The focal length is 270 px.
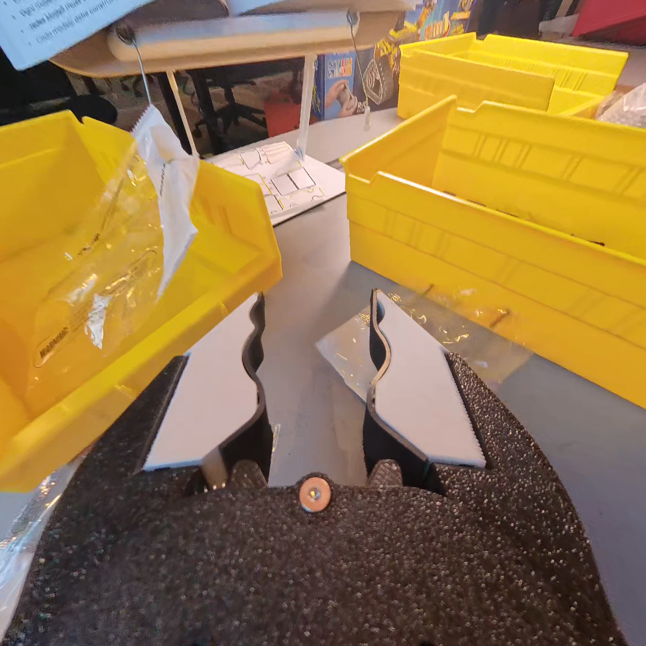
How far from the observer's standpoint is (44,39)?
0.588 feet

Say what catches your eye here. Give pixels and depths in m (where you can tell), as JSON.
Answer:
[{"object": "colourful box", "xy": [349, 87], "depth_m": 0.523}, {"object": "flat clear plastic bag", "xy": [437, 335]}, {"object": "long yellow bin", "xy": [489, 251], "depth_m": 0.184}, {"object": "grey table", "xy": [307, 265], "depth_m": 0.289}]

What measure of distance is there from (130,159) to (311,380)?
23.4cm

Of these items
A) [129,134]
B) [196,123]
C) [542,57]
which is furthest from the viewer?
[196,123]

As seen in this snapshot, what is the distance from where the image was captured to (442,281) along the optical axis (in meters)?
0.229

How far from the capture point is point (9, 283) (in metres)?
0.271

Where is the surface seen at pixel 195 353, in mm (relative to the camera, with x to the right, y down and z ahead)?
(-43, 11, 93)

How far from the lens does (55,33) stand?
178 millimetres

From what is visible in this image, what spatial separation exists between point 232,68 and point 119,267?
1903mm

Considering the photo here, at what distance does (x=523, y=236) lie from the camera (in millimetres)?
163

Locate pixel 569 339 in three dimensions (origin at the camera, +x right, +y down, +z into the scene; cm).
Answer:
(17.3, 1.2, 19.0)

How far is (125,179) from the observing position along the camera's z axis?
0.231 m

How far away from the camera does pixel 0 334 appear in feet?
0.763

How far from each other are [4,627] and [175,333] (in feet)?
0.488

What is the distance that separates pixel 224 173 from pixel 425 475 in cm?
21.9

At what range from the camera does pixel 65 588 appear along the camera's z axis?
4.4 cm

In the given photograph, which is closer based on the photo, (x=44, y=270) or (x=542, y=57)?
(x=44, y=270)

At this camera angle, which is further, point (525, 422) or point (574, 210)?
point (574, 210)
